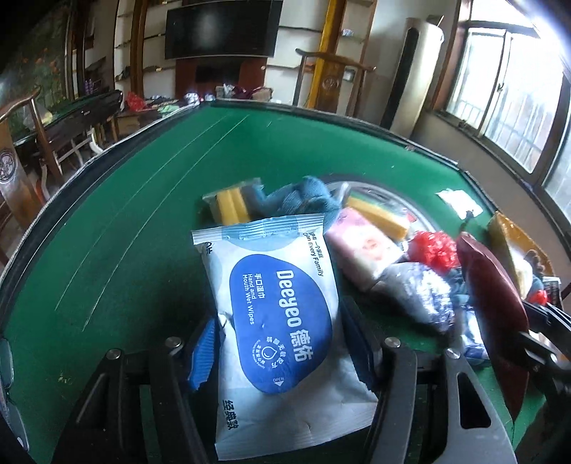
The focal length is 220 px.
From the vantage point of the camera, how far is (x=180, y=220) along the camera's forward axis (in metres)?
0.204

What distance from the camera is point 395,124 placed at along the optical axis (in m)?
1.598

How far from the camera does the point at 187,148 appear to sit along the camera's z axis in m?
0.311

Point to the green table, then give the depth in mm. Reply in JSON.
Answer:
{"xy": [125, 232], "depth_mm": 182}

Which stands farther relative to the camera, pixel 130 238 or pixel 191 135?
pixel 191 135

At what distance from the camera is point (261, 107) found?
20.42 inches

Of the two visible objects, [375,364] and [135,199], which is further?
[135,199]

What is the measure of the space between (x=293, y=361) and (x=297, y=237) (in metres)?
0.069

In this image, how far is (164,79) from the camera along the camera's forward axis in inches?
70.43

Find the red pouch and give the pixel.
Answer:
[496,321]

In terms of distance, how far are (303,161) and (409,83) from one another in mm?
1898

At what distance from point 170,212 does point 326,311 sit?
18.7 centimetres

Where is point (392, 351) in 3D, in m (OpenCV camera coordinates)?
(0.041, 0.041, 0.067)

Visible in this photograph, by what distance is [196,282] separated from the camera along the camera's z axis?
162 mm

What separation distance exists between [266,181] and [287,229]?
0.156m

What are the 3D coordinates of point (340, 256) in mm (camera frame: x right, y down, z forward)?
(48, 11, 178)

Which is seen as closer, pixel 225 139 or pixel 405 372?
pixel 405 372

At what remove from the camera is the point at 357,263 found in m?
0.170

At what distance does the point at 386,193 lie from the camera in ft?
0.979
